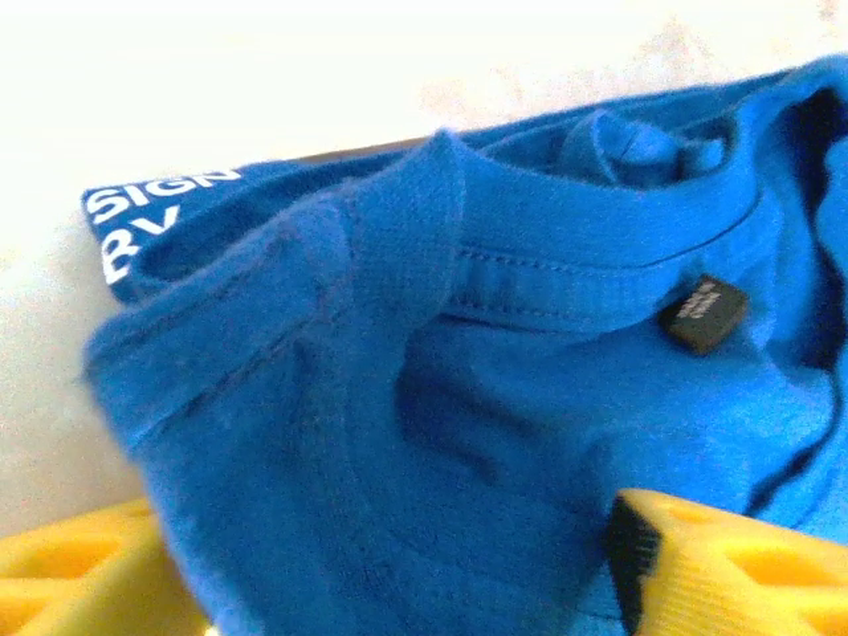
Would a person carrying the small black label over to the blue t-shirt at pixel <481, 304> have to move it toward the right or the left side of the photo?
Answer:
left
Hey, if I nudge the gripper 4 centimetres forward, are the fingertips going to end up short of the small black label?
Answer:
nope
